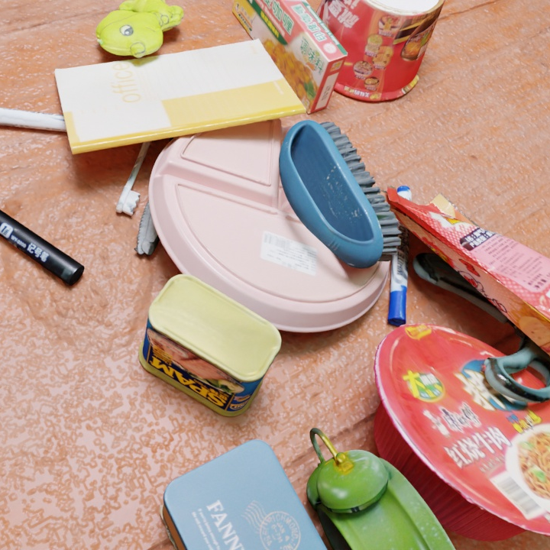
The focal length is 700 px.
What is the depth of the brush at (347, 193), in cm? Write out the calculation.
Edges: (292, 125), (376, 263)
Real size across the line of sight ≈ 13.4 cm
Apparent size = √((376 - 292)² + (263 - 125)²) = 162 px
Distance = focal length · real size / apparent size = 700 · 13.4 / 162 = 57.9 cm
